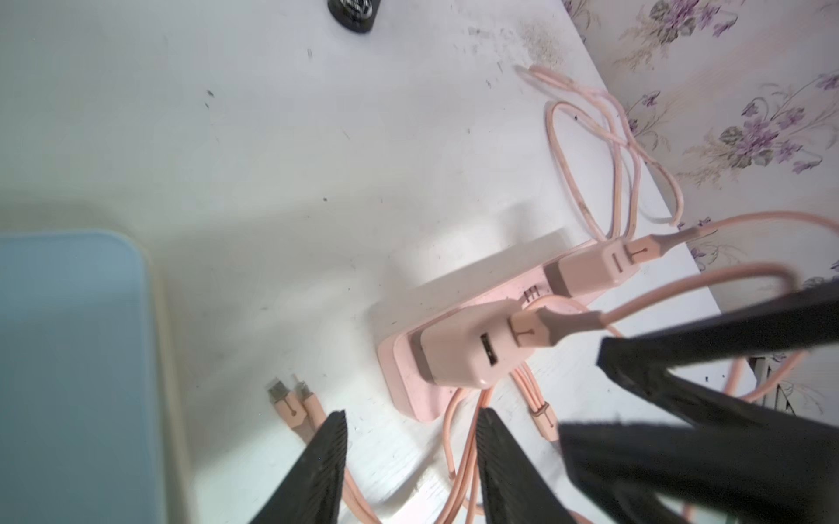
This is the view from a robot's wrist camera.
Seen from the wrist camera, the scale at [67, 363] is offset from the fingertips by 10.7 cm left.
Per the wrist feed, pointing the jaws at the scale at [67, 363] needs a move up.
